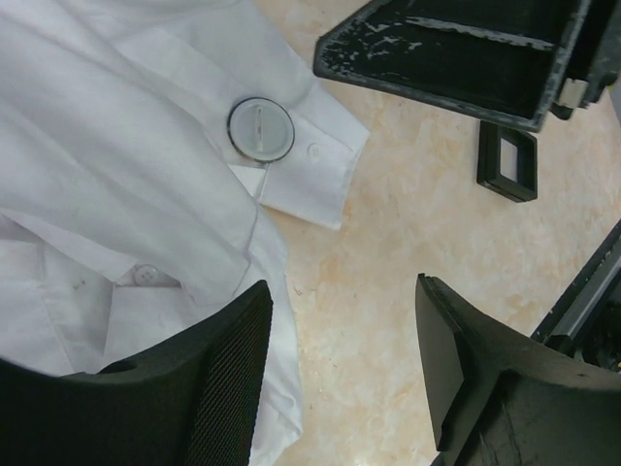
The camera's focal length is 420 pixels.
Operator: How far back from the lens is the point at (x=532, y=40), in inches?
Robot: 4.7in
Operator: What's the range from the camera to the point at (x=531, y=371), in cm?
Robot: 6.5cm
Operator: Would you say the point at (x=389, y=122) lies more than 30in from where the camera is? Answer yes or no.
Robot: No
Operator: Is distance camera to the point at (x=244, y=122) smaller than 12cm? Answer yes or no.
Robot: No
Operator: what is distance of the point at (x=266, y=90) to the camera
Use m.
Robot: 0.279m
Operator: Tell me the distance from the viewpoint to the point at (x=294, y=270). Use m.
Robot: 0.282m
